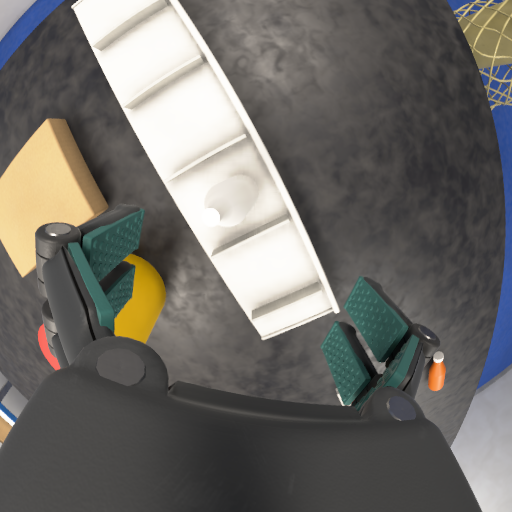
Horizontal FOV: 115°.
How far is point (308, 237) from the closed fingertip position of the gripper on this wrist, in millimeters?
323

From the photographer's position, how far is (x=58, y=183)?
1.178 ft

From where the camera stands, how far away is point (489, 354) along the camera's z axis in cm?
207.2

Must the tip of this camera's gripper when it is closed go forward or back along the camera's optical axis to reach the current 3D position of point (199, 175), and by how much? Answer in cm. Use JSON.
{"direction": "forward", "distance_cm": 27.6}

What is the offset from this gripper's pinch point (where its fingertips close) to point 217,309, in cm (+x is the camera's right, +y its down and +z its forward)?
(-7.6, 9.9, 41.0)

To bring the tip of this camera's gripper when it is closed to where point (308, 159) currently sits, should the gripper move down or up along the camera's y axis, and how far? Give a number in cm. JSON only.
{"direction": "up", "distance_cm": 18.4}

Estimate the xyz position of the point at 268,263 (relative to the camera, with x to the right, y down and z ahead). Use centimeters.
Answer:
(2.3, 1.4, 47.0)

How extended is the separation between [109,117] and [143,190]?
0.530ft

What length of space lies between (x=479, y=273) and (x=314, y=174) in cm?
55.9

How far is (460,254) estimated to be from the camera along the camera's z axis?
0.49 m

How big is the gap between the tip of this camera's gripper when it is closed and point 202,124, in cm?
34.2

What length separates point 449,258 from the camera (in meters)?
0.50

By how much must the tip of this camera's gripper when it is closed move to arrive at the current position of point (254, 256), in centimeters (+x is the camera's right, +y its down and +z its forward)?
(0.4, -1.5, 33.6)

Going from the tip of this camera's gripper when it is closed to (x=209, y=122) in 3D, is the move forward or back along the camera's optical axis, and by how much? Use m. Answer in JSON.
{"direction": "forward", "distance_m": 0.240}

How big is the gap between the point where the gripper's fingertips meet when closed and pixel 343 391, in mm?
73

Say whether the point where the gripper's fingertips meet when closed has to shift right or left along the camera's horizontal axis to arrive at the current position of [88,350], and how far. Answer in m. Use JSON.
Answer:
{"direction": "left", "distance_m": 0.021}

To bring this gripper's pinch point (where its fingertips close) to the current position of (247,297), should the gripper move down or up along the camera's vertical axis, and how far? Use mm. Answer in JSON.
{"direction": "down", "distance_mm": 66}

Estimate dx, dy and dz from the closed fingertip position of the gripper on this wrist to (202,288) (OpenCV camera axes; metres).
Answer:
(-0.104, 0.051, 0.388)

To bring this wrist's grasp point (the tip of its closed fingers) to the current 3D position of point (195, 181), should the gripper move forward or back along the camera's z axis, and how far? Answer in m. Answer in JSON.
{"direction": "forward", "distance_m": 0.279}

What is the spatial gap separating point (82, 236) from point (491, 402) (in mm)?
4531
